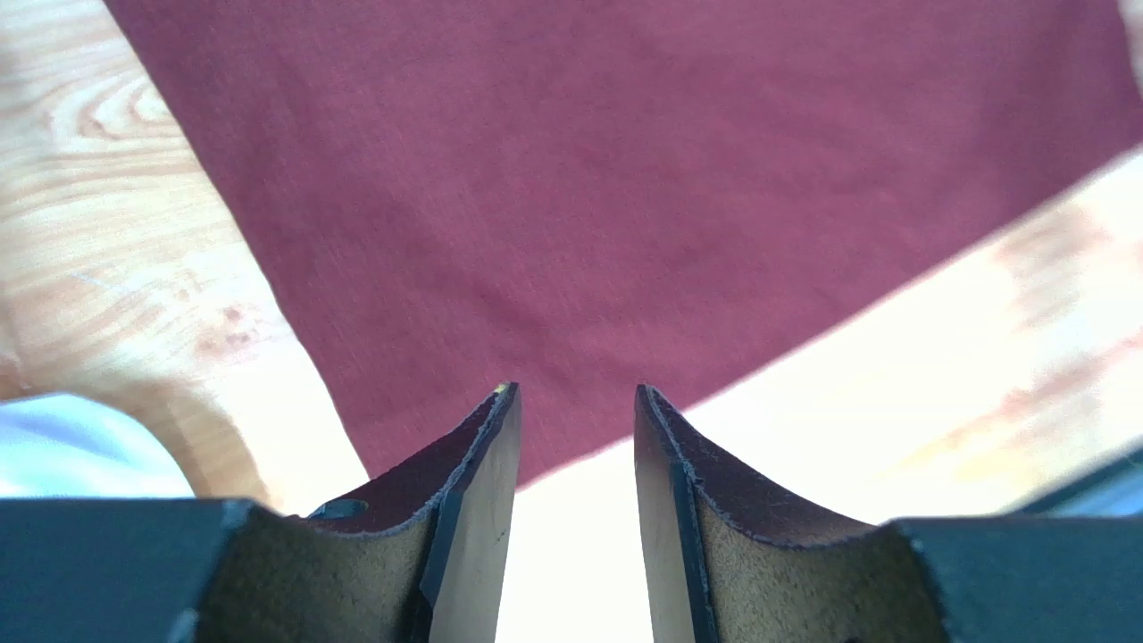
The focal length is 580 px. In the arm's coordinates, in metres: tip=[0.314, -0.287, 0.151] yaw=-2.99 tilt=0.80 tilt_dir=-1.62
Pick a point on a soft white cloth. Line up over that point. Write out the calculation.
Soft white cloth: pixel (81, 452)
Where the gripper would land: (521, 338)
Error right in the picture: about -0.169 m
Error up in the picture: about -0.035 m
Picture right, in the arm's axes = (cos(yaw), sin(yaw)) = (cos(-2.99), sin(-2.99)) = (-0.989, -0.151)
Picture up, in the arm's axes = (-sin(yaw), cos(yaw)) = (0.151, -0.989)
Move = error right * picture right + error up * picture up = -0.169 * (-0.989, -0.151) + (-0.035) * (0.151, -0.989) = (0.162, 0.060) m
New position = tip + move = (0.314, -0.287) + (0.162, 0.060) = (0.476, -0.227) m
Length of the move = sqrt(0.162^2 + 0.060^2) = 0.173 m
Lined up already (within 0.02 m)? 0.173 >= 0.02, so no
